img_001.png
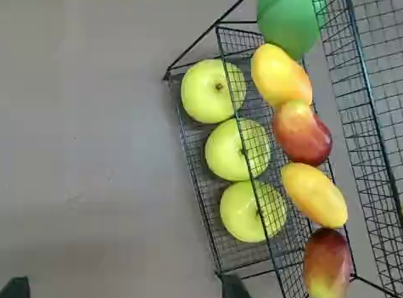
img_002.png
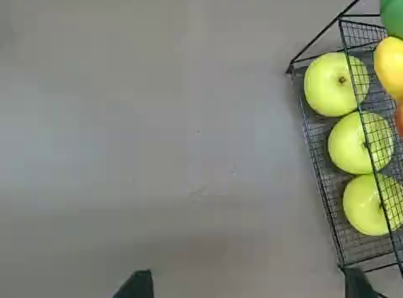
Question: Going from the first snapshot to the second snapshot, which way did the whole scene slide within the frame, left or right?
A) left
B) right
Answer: B) right

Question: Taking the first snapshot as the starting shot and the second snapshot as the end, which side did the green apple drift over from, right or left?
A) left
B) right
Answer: A) left

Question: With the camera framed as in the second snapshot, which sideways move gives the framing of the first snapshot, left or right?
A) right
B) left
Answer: A) right

